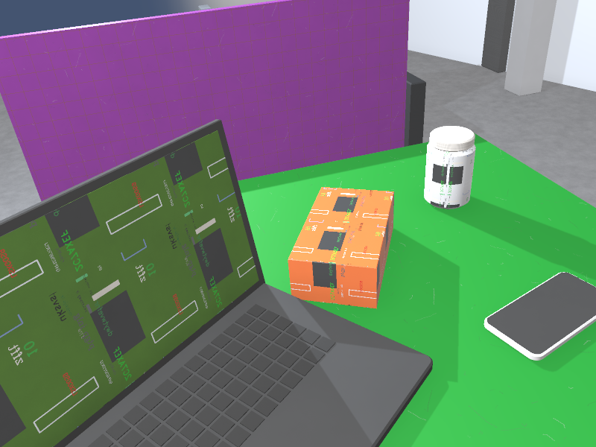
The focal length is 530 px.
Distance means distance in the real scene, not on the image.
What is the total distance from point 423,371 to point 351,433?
0.100m

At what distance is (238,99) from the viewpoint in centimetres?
114.6

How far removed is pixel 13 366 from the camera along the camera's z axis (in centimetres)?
42.5

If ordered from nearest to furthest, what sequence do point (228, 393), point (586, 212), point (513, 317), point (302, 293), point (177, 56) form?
point (228, 393) < point (513, 317) < point (302, 293) < point (586, 212) < point (177, 56)

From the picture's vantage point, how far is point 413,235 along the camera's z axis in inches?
28.76

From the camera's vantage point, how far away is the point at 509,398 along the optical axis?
0.493m

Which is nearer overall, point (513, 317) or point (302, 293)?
point (513, 317)

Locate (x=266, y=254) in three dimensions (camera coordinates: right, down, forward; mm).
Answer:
(-43, 42, 718)

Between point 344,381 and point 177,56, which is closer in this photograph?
point 344,381

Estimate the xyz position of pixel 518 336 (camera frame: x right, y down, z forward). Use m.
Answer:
(0.227, 0.116, 0.548)

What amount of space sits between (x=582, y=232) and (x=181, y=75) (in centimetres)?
79.0

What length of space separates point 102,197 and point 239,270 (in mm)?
194

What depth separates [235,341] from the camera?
0.564 meters

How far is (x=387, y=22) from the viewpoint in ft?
3.813

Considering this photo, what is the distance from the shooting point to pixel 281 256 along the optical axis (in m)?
0.711

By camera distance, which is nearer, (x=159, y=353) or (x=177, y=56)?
(x=159, y=353)

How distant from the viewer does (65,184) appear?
1125mm

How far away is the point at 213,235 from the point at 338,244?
148 millimetres

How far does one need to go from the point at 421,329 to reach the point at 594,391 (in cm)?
16.9

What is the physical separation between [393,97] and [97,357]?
97.2cm

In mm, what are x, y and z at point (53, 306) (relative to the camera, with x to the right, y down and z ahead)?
(-204, 69, 443)

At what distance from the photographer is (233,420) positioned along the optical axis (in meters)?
0.481

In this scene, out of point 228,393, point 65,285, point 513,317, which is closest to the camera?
point 65,285
